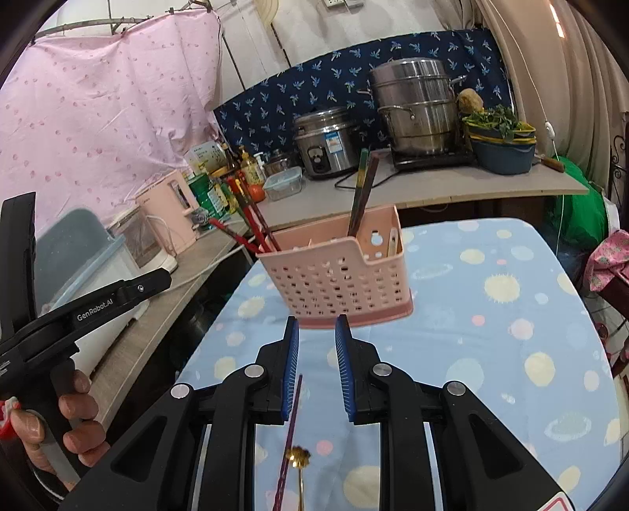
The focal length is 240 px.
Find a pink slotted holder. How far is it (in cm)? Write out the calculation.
Location: (338, 276)
Opposite edges: (272, 281), (403, 253)
Apparent span = sqrt((403 - 272)**2 + (281 - 253)**2) = 134 px
Physical span ~ 17.8 cm
Distance from the camera = focal length * physical span / apparent span = 240 * 17.8 / 134 = 31.9 cm
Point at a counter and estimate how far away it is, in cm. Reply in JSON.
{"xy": [511, 315], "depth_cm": 24.9}
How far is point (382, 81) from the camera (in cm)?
57.2
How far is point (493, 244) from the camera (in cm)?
36.9
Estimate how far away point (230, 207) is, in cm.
100.2
